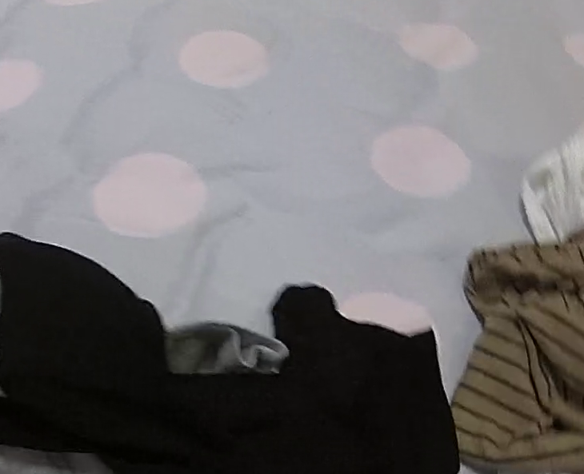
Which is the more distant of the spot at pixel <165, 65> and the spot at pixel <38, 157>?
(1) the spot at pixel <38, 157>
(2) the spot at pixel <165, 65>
(2)

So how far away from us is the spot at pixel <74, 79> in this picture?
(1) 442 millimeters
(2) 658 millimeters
(1)

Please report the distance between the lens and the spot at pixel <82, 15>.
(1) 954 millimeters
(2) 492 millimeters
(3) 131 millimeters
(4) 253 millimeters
(2)

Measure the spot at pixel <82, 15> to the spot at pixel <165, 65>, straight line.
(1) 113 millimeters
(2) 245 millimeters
(1)

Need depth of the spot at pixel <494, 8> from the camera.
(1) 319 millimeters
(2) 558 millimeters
(2)

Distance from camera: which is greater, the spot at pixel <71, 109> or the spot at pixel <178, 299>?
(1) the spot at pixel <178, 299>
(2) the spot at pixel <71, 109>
(2)

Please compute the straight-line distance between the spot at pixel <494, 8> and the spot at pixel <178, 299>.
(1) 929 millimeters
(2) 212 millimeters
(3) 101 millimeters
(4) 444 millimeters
(4)

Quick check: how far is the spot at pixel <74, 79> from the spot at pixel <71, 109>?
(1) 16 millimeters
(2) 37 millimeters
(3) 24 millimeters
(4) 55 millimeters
(2)

